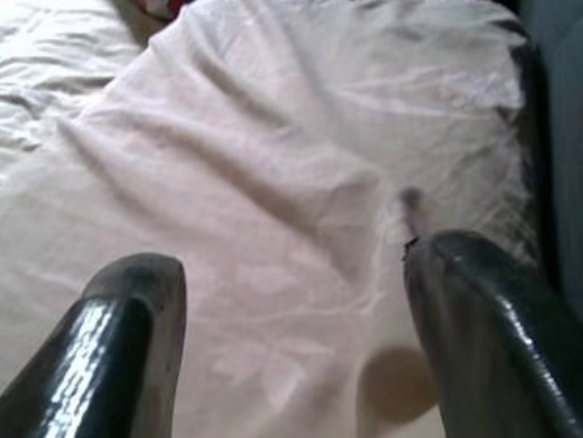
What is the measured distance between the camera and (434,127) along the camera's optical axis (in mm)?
408

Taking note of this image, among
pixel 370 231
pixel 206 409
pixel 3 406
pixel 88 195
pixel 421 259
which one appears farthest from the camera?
pixel 88 195

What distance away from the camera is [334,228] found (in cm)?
31.3

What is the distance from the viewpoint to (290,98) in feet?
1.448

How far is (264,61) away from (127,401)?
17.93 inches

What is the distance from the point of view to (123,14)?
84.2cm

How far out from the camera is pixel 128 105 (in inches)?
18.31

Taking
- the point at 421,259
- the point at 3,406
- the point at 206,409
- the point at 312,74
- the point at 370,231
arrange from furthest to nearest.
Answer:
the point at 312,74 > the point at 370,231 > the point at 206,409 > the point at 421,259 > the point at 3,406

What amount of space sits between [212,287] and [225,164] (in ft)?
0.335

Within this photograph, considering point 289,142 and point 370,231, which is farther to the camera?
point 289,142

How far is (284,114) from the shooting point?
419 millimetres

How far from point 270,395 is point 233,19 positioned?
42.0 cm

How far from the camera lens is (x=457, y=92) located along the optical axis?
43.8 cm

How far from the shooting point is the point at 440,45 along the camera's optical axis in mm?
493

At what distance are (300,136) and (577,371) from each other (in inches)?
13.28

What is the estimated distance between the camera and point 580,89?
1.254 ft

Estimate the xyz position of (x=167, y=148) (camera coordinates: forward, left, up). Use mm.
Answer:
(406, 81, 45)

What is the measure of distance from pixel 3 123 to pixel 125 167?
343 mm

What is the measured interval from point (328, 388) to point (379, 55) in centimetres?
32.4

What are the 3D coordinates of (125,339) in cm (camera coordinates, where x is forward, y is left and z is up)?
(6.9, 1.9, -1.3)

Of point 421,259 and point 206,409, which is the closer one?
point 421,259

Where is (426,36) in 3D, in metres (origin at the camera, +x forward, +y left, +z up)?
(0.507, -0.108, 0.146)

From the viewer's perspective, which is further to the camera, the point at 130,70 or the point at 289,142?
the point at 130,70
